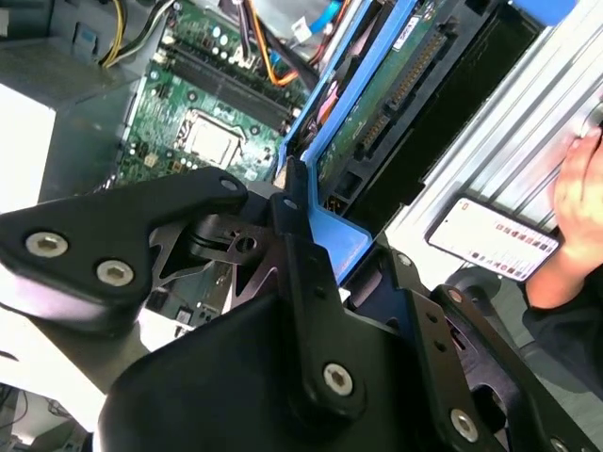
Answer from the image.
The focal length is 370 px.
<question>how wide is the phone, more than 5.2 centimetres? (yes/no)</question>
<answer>yes</answer>
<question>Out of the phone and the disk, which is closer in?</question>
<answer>the disk</answer>
